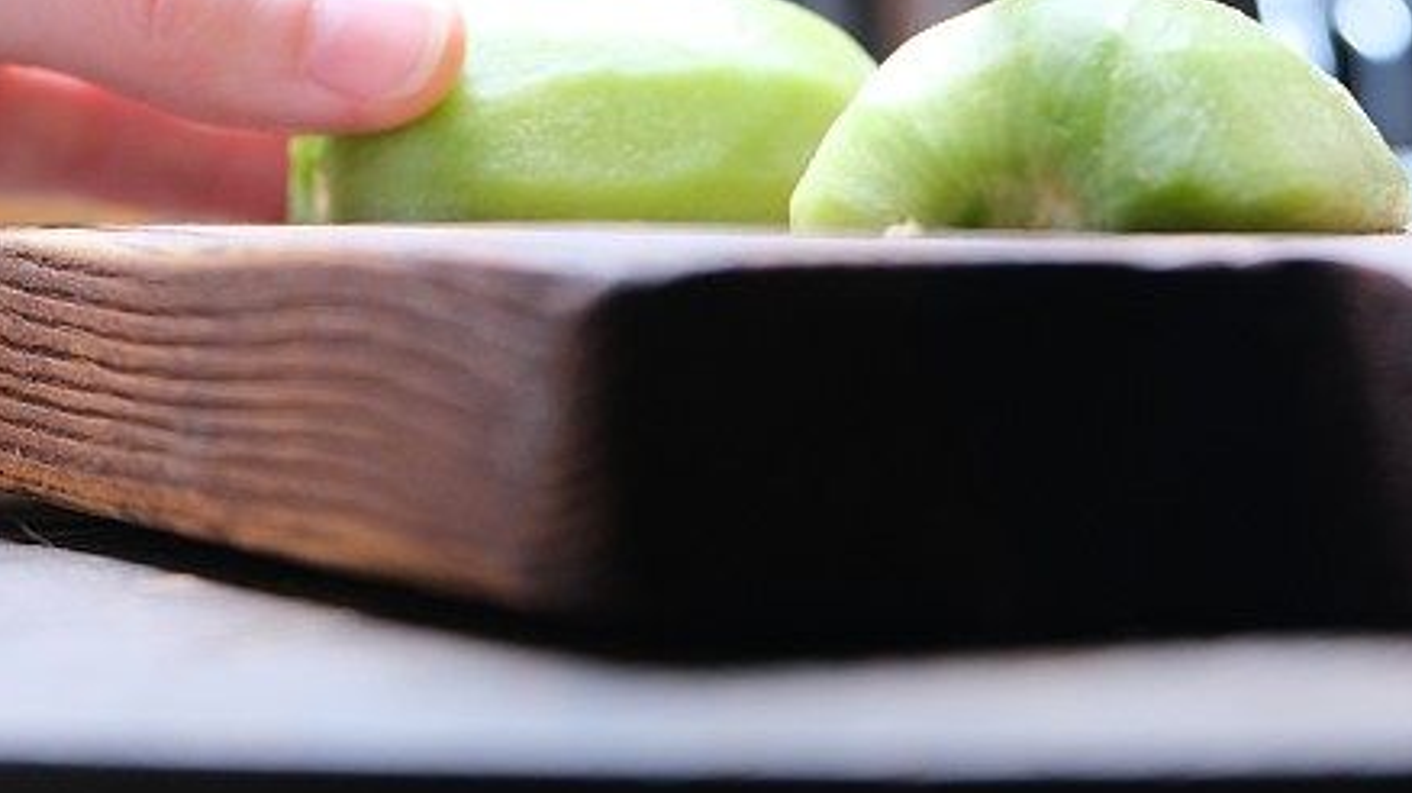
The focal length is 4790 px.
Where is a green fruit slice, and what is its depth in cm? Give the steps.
Location: (1104, 127)
Endpoints: (833, 127), (1381, 140)
Span in the image = sqrt((1381 - 833)^2 + (140 - 127)^2) = 548 px
True span ≈ 6.2 cm
Distance from the camera = focal length * true span / span in the image = 4790 * 6.2 / 548 = 54.2 cm
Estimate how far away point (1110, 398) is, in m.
0.479
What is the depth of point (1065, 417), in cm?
47.9
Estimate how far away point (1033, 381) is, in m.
0.478
